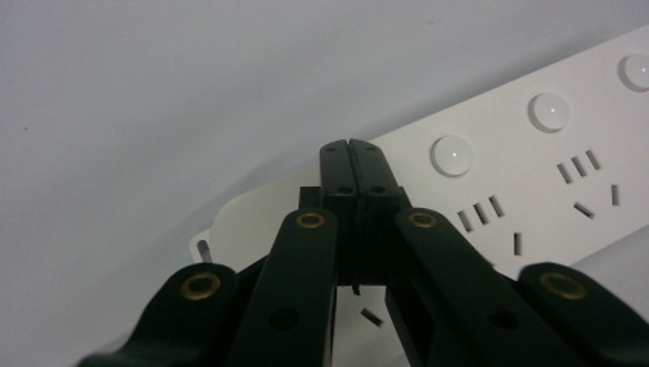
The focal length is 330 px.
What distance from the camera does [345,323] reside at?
108 millimetres

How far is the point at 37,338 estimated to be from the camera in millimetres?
128

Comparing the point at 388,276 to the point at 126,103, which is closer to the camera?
the point at 388,276

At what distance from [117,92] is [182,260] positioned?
0.083 metres

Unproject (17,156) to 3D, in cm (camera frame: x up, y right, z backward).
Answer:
(1.2, -13.2, -14.2)

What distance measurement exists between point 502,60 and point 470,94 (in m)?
0.026

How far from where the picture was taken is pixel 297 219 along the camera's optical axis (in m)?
0.077

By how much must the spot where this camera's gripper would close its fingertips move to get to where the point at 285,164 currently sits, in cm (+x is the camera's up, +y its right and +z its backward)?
(0.4, -2.2, -3.9)

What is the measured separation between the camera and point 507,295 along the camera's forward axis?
2.12 inches

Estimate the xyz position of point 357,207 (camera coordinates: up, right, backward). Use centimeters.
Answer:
(-0.6, 0.8, -8.3)

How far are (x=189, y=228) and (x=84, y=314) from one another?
0.167 ft

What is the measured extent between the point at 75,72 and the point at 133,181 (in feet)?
0.196

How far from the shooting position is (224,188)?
0.470 feet

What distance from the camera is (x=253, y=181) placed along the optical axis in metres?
0.145

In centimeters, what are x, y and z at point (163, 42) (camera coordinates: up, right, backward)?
(6.7, -7.6, -15.6)

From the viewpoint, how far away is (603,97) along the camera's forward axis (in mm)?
128

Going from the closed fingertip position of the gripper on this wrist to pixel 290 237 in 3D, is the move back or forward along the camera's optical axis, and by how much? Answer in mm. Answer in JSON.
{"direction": "back", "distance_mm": 37}

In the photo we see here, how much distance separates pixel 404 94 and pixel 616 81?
8.1 cm

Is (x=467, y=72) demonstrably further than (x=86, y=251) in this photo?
Yes

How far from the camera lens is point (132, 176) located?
0.467 feet

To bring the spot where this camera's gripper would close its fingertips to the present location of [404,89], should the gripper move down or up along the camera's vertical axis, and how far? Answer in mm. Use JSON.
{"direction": "up", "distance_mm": 40}

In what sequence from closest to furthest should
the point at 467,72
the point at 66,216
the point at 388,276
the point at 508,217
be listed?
the point at 388,276
the point at 508,217
the point at 66,216
the point at 467,72

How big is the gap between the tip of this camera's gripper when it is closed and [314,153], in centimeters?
4.3

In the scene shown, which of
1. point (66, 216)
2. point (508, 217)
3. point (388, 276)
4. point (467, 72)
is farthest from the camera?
point (467, 72)

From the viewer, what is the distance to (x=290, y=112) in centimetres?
15.2

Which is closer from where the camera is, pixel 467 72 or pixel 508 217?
pixel 508 217

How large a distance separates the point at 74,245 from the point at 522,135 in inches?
7.18
